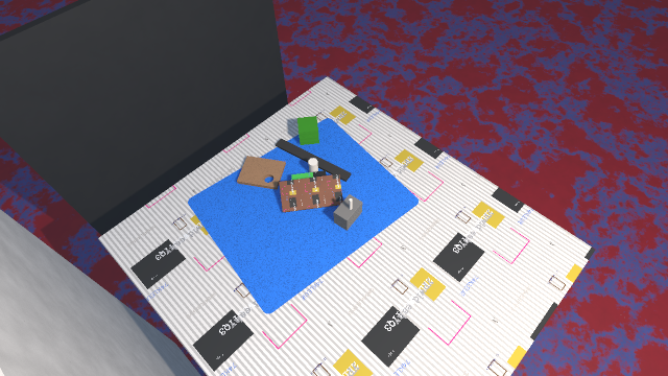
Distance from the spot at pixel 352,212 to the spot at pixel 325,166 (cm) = 18
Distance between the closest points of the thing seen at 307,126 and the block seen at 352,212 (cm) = 21
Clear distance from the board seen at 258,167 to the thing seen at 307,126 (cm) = 7
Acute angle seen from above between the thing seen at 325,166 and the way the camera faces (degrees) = 56
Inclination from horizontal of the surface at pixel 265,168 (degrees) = 0
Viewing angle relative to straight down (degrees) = 34
